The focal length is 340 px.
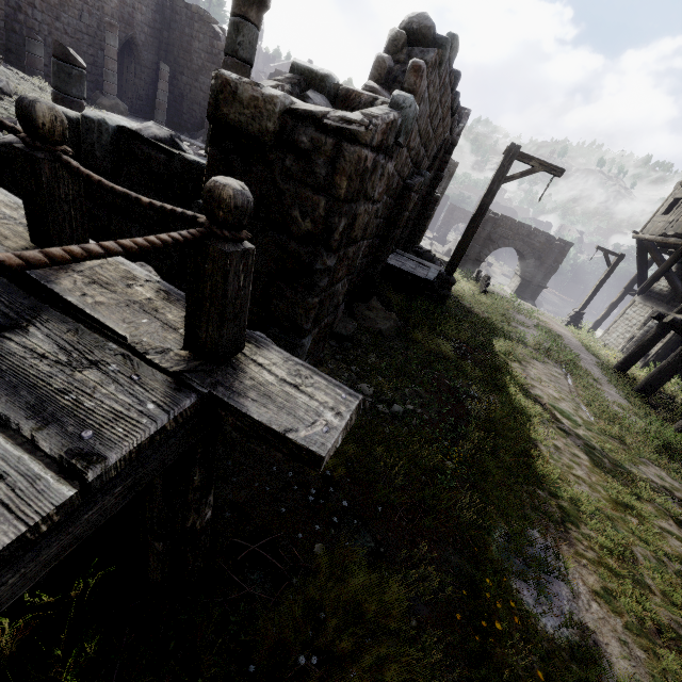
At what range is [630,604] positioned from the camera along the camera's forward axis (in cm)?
339

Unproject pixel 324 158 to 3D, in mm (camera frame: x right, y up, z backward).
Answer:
(-133, 1477, -2756)

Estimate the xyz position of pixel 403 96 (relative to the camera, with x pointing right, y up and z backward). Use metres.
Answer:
(0.59, 2.31, -3.22)

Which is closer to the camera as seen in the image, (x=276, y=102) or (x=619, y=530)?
(x=276, y=102)

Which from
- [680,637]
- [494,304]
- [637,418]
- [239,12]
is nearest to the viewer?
[680,637]

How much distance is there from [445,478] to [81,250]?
443cm

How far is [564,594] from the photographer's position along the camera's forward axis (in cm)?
328

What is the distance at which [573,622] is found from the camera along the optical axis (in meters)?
3.05

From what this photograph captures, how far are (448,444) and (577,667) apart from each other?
2471 mm

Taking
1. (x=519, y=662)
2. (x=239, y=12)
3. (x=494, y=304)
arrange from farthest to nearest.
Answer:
(x=494, y=304), (x=239, y=12), (x=519, y=662)

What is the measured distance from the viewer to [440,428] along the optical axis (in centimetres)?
524

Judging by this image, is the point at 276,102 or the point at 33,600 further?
the point at 276,102

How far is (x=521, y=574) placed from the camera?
3291 mm

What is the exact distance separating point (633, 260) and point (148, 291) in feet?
251

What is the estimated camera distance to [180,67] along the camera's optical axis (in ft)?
72.2

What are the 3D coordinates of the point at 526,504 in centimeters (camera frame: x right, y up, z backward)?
(231, -203, -424)

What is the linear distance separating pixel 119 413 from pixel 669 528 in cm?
704

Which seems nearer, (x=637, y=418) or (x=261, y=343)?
(x=261, y=343)

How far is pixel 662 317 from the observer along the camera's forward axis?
11.9 meters

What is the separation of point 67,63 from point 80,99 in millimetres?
561

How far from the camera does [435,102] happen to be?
670 cm

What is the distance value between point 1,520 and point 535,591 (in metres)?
4.06

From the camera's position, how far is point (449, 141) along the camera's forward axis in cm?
1324
